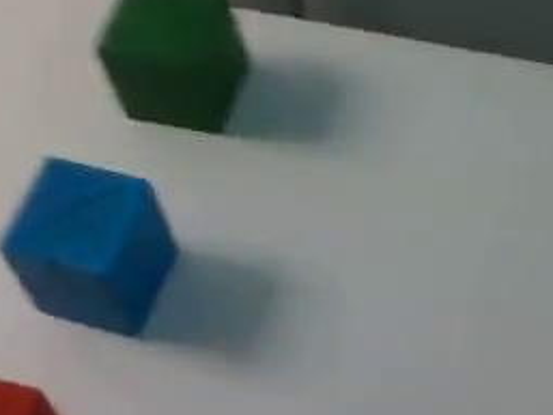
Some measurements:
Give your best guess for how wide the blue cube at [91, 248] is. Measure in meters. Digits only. 0.069
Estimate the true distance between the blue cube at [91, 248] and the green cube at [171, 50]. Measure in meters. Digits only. 0.113
